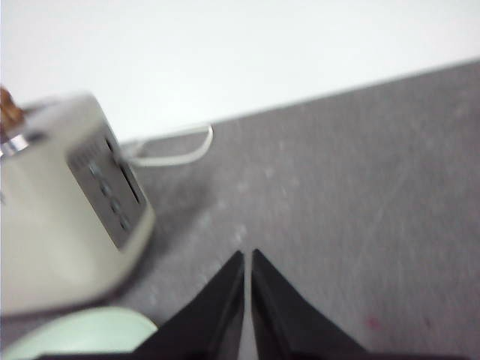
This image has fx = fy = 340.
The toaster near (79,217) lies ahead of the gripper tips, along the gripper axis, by 16.9 cm.
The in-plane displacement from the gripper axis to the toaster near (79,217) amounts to 15.1 cm left and 7.2 cm down.
